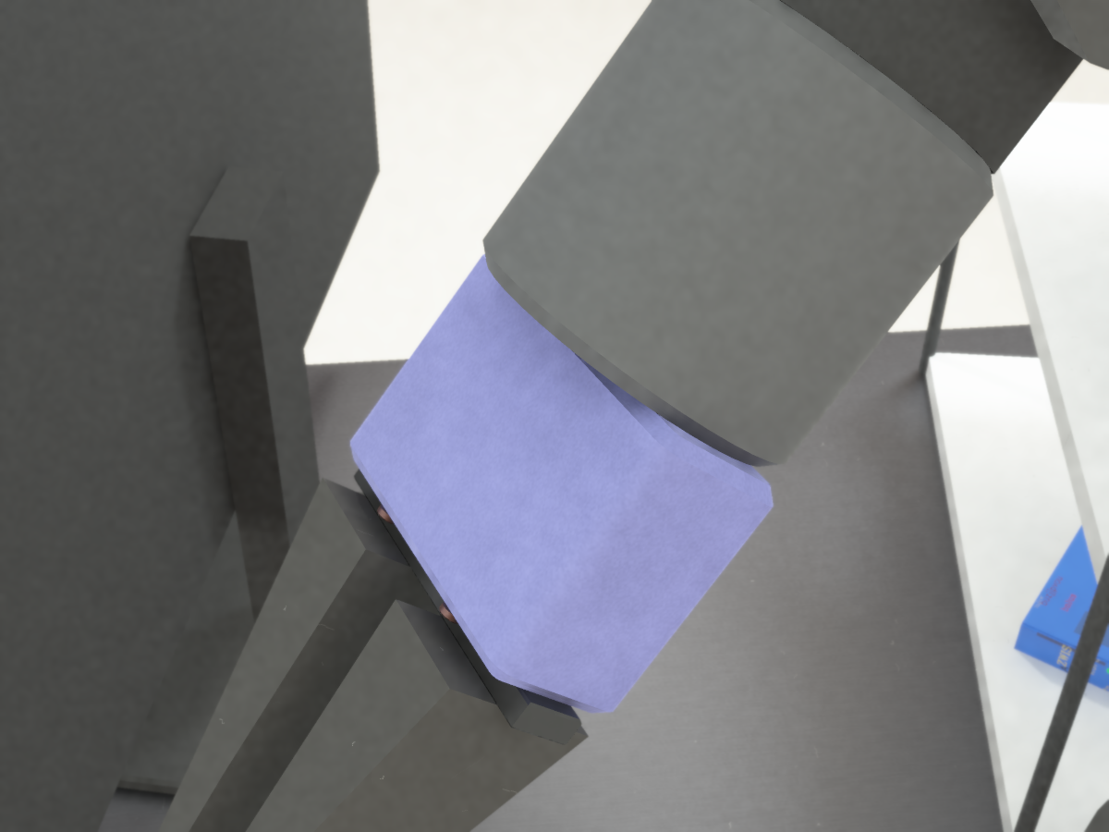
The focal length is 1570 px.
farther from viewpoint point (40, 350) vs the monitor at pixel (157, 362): the monitor at pixel (157, 362)
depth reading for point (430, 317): 82.7 inches
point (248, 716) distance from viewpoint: 12.8 inches
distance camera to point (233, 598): 34.1 inches
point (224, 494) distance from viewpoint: 29.3 inches
